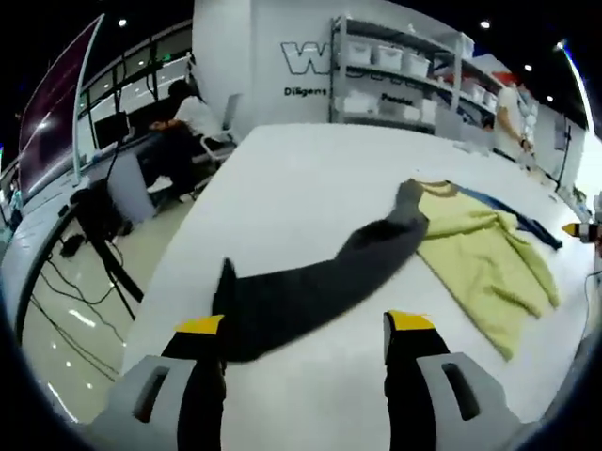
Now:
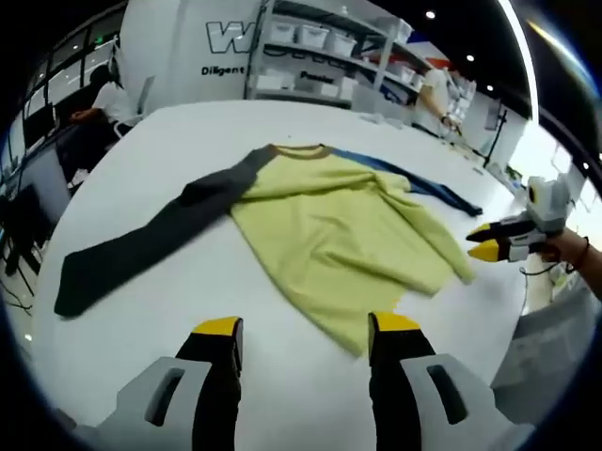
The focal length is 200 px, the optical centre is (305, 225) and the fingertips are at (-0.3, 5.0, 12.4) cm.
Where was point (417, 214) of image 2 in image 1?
[527, 250]
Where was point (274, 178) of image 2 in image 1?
[437, 217]
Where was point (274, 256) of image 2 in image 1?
[461, 289]
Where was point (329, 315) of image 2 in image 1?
[495, 332]
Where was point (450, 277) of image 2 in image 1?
[546, 303]
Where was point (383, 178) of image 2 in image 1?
[503, 218]
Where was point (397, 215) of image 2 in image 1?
[514, 251]
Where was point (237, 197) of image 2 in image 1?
[422, 236]
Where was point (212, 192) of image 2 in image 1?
[400, 229]
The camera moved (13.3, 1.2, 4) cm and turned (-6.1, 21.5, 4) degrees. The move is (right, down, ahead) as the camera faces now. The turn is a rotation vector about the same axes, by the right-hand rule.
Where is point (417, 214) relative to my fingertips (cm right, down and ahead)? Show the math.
Match in image 1: (527, 250)
Lens distortion: too large to triangulate
Depth by eye ~ 25.9 cm
Right of the camera ~ 16.3 cm
Down from the camera ~ -1.5 cm
Offset = (right, down, depth) - fingertips = (16.3, -1.5, 25.9) - (-0.3, 5.0, 12.4) = (16.6, -6.5, 13.5) cm
Between the fingers? no
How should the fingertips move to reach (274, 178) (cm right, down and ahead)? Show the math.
Match in image 1: (437, 217)
Lens distortion: too large to triangulate
Depth by eye ~ 28.0 cm
Right of the camera ~ -4.5 cm
Down from the camera ~ -6.8 cm
Offset = (right, down, depth) - fingertips = (-4.5, -6.8, 28.0) - (-0.3, 5.0, 12.4) = (-4.2, -11.8, 15.6) cm
Between the fingers? no
